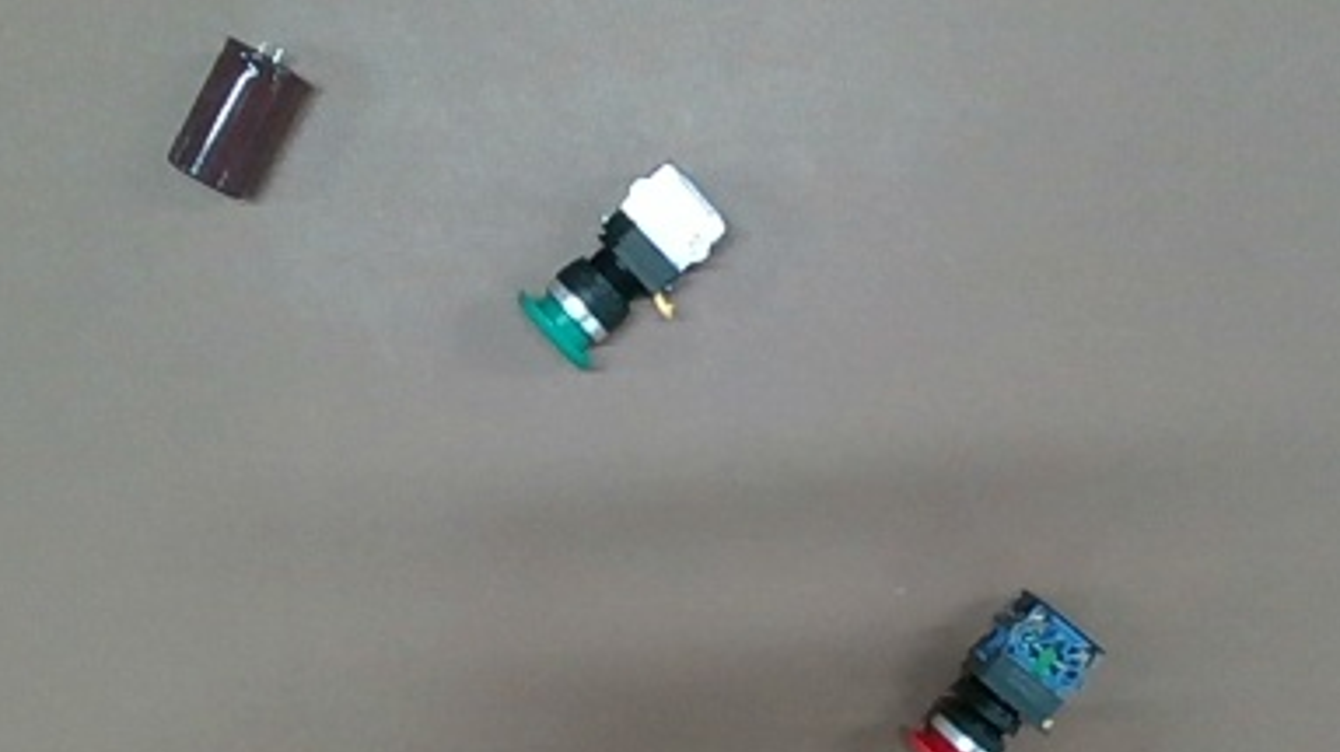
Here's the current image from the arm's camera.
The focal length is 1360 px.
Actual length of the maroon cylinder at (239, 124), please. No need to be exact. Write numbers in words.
two inches
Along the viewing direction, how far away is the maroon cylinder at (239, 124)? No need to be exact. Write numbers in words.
nineteen inches
